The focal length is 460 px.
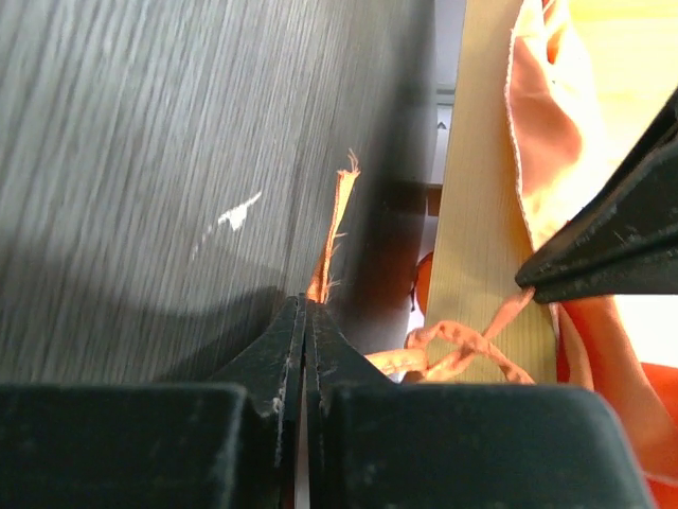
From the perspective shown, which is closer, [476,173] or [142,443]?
[142,443]

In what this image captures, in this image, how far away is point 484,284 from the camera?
202 millimetres

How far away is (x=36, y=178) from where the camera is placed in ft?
0.195

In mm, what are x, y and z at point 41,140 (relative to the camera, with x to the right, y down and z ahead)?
(-40, -15, 59)

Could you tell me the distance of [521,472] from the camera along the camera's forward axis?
3.1 centimetres

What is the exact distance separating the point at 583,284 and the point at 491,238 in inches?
2.20

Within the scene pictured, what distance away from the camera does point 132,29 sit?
0.239 ft

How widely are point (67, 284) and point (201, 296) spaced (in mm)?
40

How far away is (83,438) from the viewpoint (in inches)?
1.21

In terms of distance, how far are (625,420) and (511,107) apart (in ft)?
0.510

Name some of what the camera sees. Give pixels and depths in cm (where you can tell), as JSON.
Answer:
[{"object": "wooden rail", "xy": [486, 212], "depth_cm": 22.2}, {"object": "thin orange tie", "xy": [343, 193]}]

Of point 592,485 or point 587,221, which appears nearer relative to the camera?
point 592,485

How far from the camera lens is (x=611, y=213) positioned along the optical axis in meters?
0.141

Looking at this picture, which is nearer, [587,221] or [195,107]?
[195,107]

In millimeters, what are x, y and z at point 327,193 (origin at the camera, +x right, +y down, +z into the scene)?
(-5, -26, 193)

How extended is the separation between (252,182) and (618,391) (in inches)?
5.46

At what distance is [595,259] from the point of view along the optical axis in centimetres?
15.5

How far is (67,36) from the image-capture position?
0.061 metres
